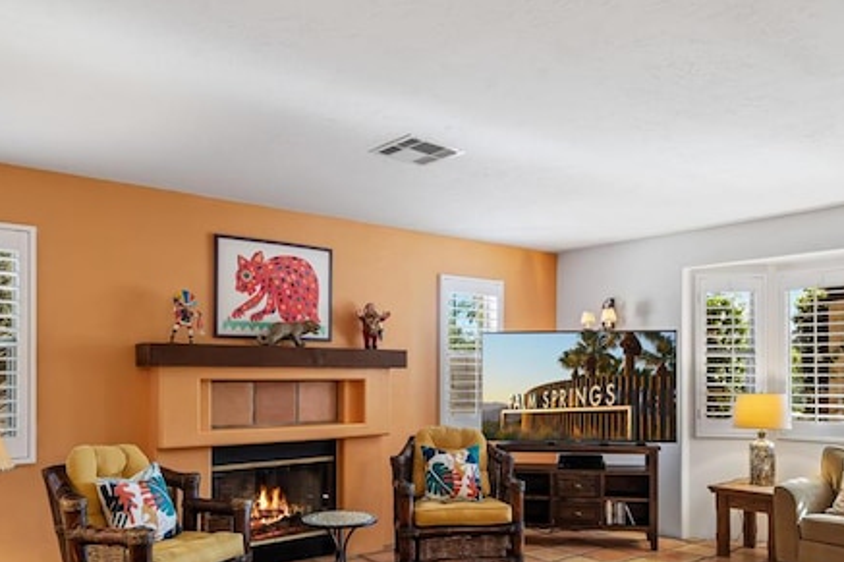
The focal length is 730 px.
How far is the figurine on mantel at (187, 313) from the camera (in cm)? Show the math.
Edges: (189, 290), (185, 341)
Physical size ≈ 32.0 cm
Apparent size = √((189 − 185)² + (341 − 290)²) = 51 px
Distance from the camera = focal length × physical size ÷ apparent size = 730 × 32.0 ÷ 51 = 458.0 cm
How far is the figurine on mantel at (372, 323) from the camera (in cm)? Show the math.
Edges: (371, 302), (371, 349)
Physical size ≈ 34.9 cm
Apparent size = 349 − 302 = 47 px
Distance from the camera = focal length × physical size ÷ apparent size = 730 × 34.9 ÷ 47 = 542.1 cm
